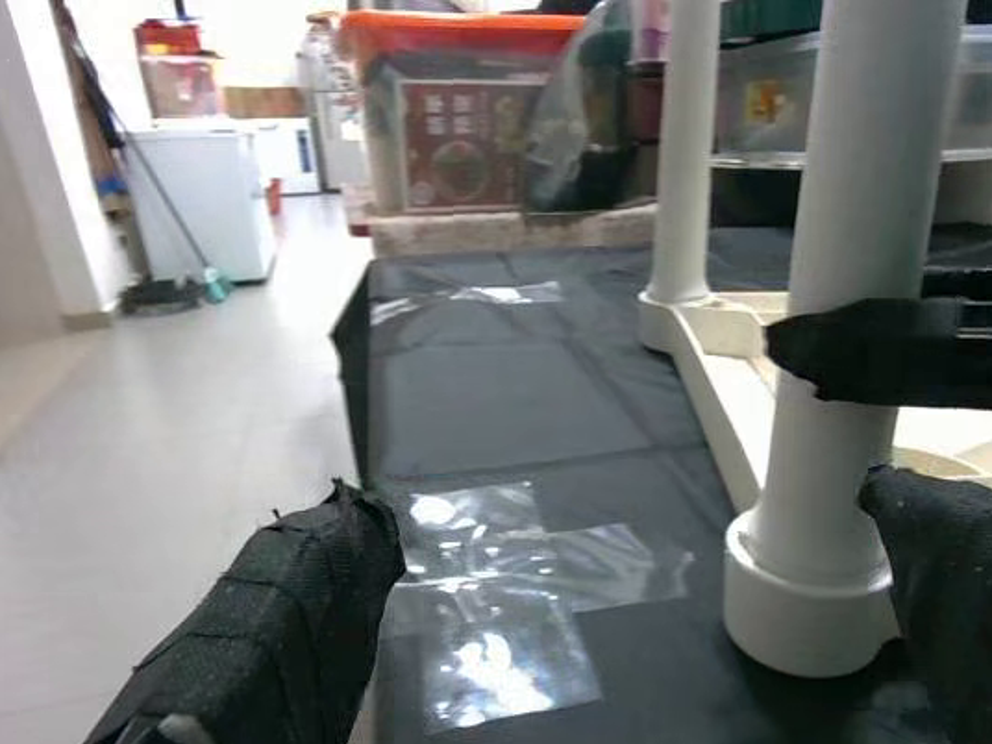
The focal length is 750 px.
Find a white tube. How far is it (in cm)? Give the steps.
Location: (693, 65)
Edges: (660, 149), (710, 154)
Size in the image = √((710 − 660)² + (154 − 149)²) = 50 px
Real size ≈ 3.5 cm
Depth = focal length × real size / size in the image = 750 × 3.5 / 50 = 52.5 cm
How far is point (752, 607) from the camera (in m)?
0.245
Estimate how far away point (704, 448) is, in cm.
39.9
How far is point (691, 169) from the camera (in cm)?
52.7
